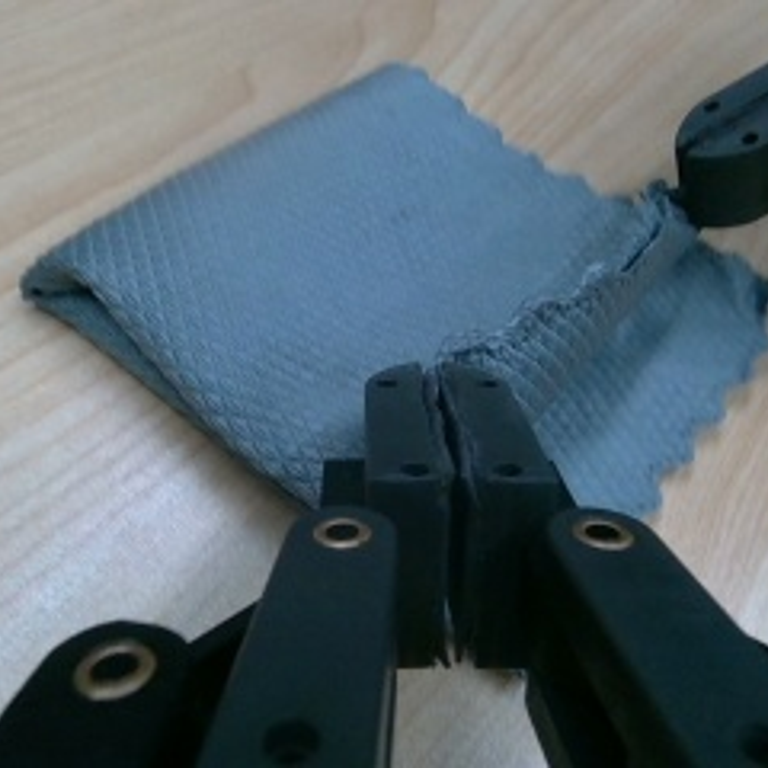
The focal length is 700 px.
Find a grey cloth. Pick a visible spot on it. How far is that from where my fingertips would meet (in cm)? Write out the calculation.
Where the fingertips would meet: at (421, 430), depth ≈ 11.4 cm
Grey cloth: at (372, 244), depth ≈ 16.0 cm
Ahead = object depth - fingertip depth = 16.0 - 11.4 = 4.6 cm
Right of the fingertips ≈ -0.7 cm
Down from the fingertips ≈ -4.0 cm
Straight-line distance = sqrt(ahead^2 + right^2 + down^2) = sqrt(4.6^2 + (-0.7)^2 + (-4.0)^2) = 6.1 cm
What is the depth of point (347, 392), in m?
0.119
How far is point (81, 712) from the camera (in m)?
0.054
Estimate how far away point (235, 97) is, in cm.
19.1
